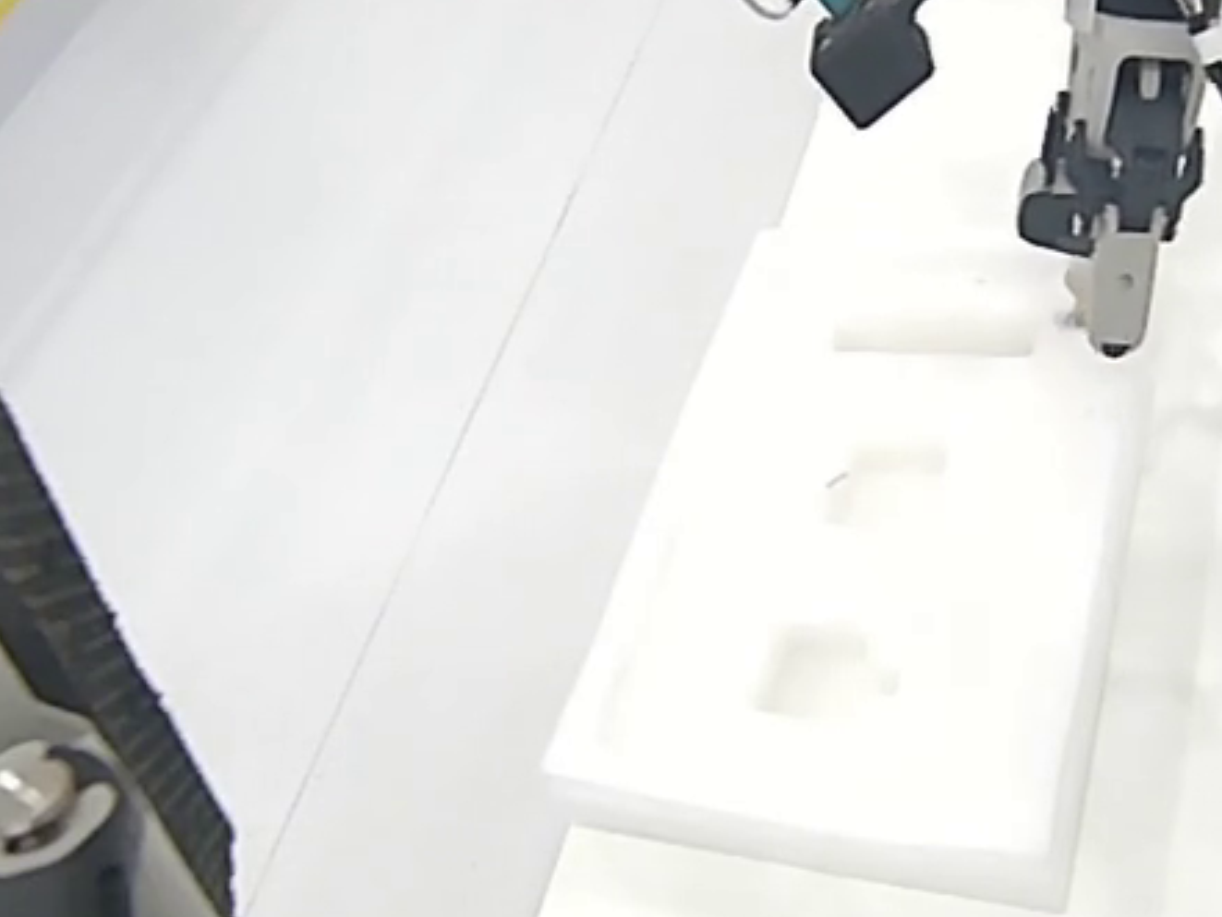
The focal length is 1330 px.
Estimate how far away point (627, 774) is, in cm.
50.9
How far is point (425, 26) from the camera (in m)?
2.270
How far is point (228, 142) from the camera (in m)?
2.233
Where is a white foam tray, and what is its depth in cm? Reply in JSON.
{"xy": [863, 602], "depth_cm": 53.3}
